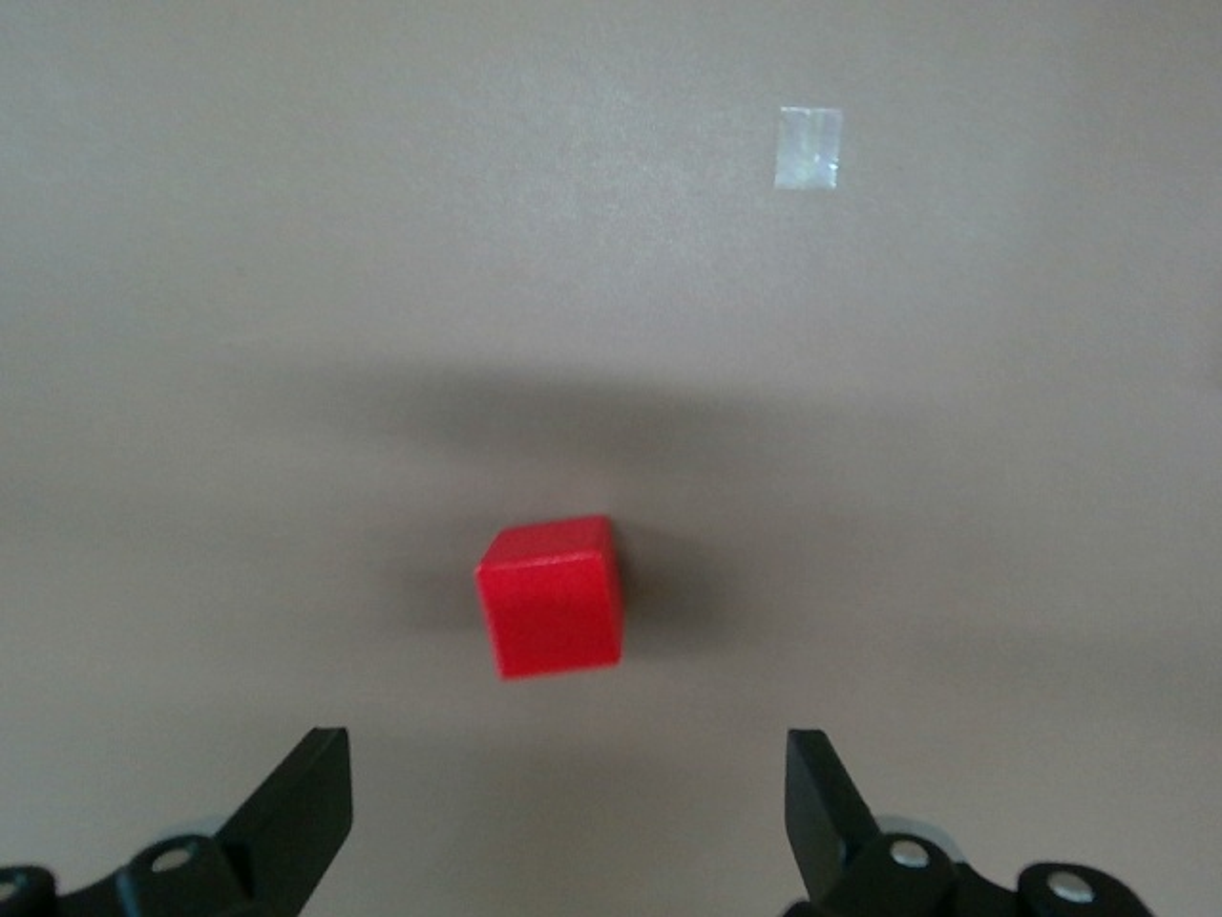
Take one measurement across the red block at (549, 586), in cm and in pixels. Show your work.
Real span: about 6.4 cm
Edge pixels: (540, 522), (561, 673)
Span in pixels = sqrt((561 - 540)^2 + (673 - 522)^2) = 152 px
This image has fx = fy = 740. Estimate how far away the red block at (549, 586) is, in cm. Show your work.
Depth = focal length * real span / span in pixels = 740 * 6.4 / 152 = 31.2 cm
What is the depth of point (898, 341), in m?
0.303
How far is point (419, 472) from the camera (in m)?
0.322
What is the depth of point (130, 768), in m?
0.364
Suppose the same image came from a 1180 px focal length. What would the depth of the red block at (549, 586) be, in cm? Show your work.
Depth = focal length * real span / span in pixels = 1180 * 6.4 / 152 = 49.7 cm
